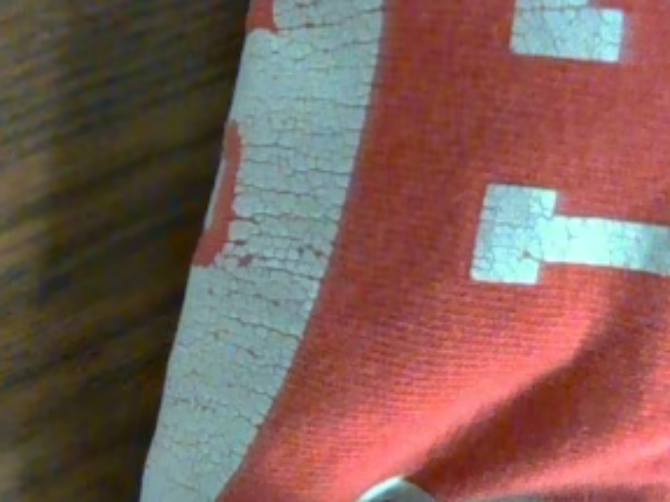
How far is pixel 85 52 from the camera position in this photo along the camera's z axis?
0.300ft

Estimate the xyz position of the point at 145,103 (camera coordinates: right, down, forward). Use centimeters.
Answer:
(-2.2, -1.8, 9.4)

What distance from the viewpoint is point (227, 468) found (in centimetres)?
7.8

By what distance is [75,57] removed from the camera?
0.091 metres

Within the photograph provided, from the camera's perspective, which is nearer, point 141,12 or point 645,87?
point 645,87

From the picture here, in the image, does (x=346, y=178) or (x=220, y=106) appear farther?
(x=220, y=106)

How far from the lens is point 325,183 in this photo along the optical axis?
0.245 feet

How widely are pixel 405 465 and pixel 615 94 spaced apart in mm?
43

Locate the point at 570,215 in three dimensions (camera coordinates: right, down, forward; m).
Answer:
(0.023, -0.003, 0.073)

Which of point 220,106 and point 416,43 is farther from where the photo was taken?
point 220,106

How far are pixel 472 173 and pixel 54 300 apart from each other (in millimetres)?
52

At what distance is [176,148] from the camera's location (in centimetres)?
9.5

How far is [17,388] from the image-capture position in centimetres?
9.1

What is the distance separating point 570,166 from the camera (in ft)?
0.237

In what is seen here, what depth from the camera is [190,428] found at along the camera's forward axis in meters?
0.080

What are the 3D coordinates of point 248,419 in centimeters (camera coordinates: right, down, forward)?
(-0.9, 1.7, 7.6)

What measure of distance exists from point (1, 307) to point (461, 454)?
0.055 m

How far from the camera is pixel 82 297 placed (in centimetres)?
9.3

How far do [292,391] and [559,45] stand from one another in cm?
4.2

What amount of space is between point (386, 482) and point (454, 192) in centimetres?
3.2
